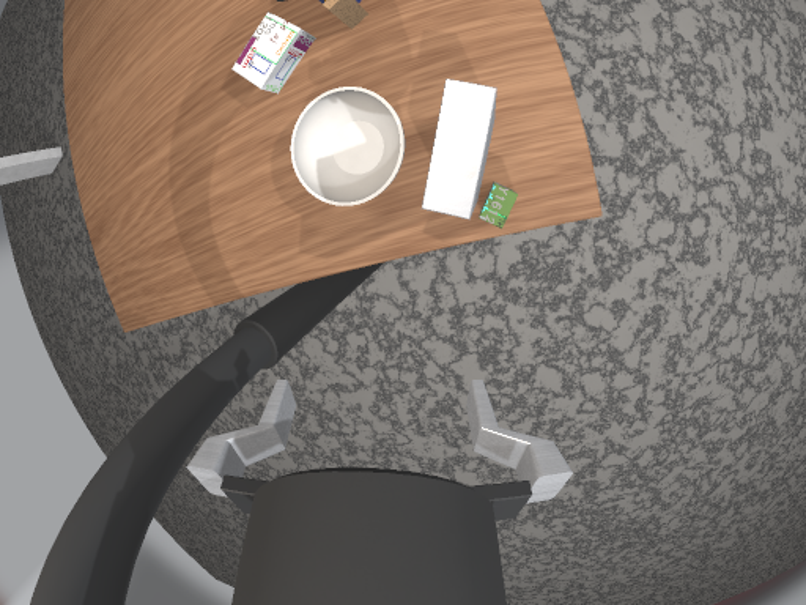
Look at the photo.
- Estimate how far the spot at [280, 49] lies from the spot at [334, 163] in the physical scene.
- 16.4 cm
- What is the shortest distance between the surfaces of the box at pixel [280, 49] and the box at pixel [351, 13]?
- 4.3 cm
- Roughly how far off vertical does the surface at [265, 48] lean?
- 90°
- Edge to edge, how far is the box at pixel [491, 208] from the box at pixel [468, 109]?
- 0.8 cm
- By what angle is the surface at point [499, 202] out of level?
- 0°
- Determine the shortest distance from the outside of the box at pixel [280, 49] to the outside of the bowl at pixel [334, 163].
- 7.7 cm
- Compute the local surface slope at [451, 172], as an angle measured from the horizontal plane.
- 0°
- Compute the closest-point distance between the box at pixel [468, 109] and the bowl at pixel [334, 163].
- 4.8 cm
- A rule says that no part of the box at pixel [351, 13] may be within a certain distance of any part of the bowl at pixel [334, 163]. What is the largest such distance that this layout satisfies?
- 9.1 cm
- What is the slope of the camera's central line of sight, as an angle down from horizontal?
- 64°
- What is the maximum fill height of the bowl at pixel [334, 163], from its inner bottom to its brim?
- 4.2 cm
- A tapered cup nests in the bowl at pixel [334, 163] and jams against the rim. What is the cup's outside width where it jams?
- 12.7 cm
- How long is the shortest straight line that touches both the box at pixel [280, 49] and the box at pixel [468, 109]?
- 21.7 cm
